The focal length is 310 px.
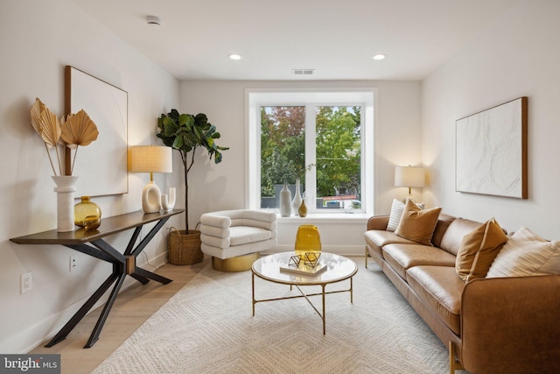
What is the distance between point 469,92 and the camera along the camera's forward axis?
321 centimetres

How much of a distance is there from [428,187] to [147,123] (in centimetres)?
379

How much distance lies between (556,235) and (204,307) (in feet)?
9.10

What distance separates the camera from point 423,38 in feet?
10.2

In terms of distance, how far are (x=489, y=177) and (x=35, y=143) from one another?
3733mm

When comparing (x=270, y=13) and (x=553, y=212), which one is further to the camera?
(x=270, y=13)

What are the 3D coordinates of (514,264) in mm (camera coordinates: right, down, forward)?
(1309, 434, 1716)

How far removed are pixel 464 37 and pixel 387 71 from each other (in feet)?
3.61

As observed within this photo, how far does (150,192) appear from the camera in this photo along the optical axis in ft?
10.7

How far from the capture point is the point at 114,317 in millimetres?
2547

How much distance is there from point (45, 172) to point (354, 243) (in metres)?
3.73

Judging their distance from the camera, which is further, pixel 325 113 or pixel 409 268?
pixel 325 113

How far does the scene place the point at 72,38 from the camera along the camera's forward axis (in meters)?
2.49

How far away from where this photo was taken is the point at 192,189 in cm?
459

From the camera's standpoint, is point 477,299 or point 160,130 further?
point 160,130

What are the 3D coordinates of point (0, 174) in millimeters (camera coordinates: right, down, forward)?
(-1737, -76, 1914)

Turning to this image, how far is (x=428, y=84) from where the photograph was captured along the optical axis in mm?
4254

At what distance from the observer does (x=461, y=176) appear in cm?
337

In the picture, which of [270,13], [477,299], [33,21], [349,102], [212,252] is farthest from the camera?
[349,102]

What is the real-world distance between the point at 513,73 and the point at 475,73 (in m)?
0.58

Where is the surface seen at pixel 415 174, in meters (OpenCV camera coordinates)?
(1.81, -0.16, 4.11)

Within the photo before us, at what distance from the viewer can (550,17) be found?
2172 mm

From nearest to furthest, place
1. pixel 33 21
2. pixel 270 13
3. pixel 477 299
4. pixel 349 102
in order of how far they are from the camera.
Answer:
pixel 477 299, pixel 33 21, pixel 270 13, pixel 349 102
